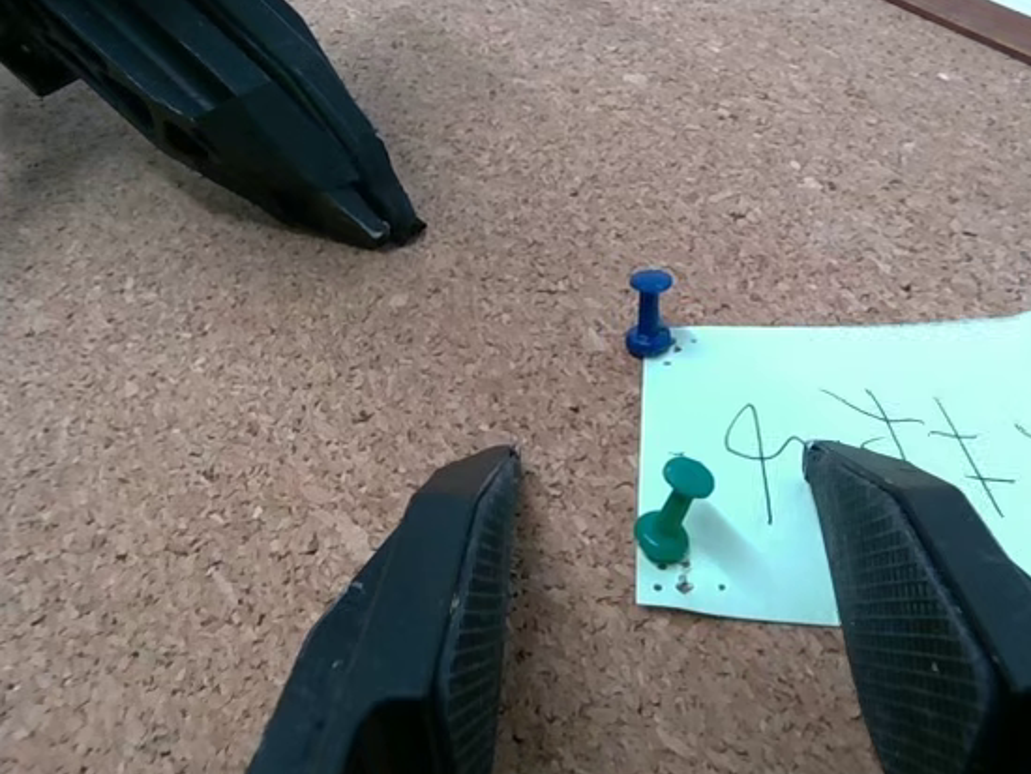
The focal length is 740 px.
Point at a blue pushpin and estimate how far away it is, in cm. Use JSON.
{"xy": [651, 313], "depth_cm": 11.7}
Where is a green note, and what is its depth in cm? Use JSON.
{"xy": [866, 375], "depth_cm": 11.7}
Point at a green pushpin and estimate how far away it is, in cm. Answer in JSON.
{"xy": [670, 516], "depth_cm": 9.5}
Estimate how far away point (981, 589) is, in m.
0.067
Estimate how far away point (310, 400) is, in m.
0.115
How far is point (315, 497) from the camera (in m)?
0.105
